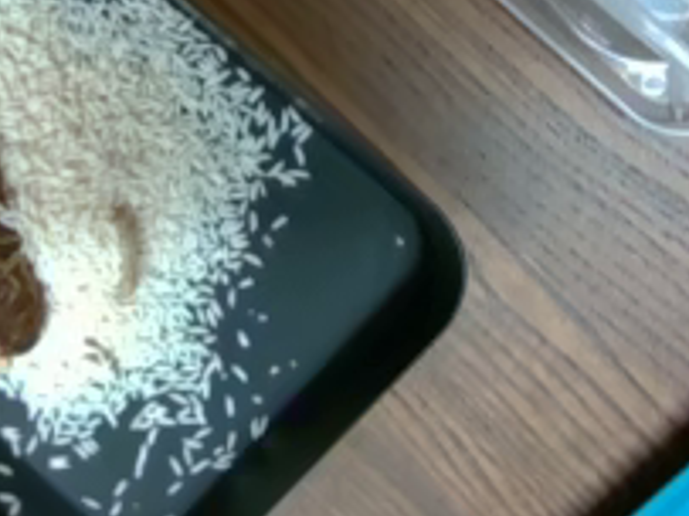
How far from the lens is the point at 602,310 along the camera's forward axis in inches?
13.68

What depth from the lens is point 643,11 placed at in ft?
0.974

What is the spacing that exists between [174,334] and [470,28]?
12.9 cm

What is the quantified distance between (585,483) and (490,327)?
57 mm

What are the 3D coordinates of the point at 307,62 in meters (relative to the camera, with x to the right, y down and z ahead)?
(-0.012, -0.059, 0.332)

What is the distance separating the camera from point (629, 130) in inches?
13.21

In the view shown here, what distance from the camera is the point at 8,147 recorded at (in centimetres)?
33.3

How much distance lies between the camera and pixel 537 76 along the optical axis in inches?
13.08

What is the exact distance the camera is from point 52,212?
0.335m

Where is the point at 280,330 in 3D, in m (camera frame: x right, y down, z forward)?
(-0.021, 0.022, 0.347)

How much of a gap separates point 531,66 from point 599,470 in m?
0.125

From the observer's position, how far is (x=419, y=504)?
0.362 metres

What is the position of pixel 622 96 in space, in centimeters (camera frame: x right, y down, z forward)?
(7.9, -4.7, 33.3)

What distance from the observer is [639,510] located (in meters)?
0.352

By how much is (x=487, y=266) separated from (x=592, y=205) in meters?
0.035

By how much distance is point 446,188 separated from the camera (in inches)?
13.39
